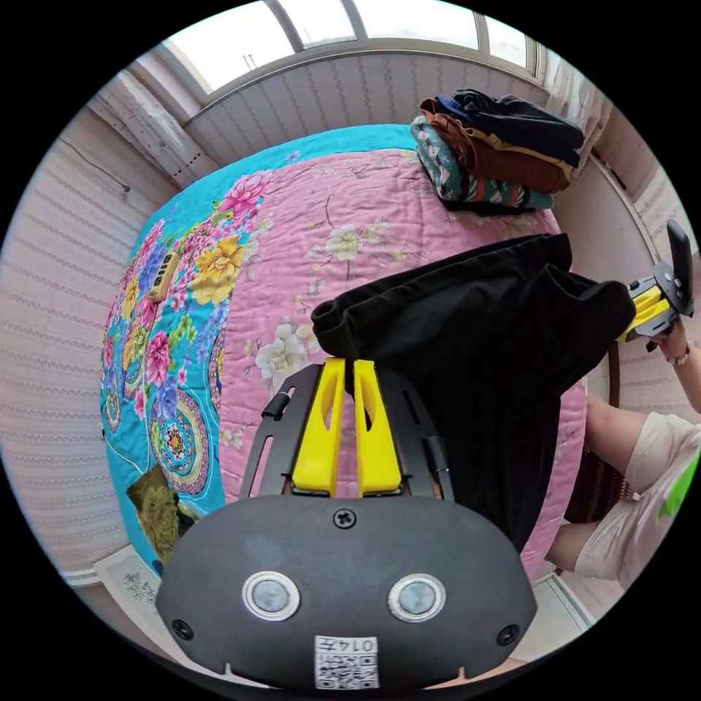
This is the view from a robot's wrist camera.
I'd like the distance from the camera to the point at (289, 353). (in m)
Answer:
Around 0.438 meters.
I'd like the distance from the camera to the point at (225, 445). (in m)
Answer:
Around 0.445 meters.
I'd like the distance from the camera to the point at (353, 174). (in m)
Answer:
Around 0.496 meters.
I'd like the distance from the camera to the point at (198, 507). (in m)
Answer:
Around 0.436 meters.
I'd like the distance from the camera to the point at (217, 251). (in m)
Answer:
Around 0.553 meters.
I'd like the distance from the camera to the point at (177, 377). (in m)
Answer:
Around 0.514 meters.
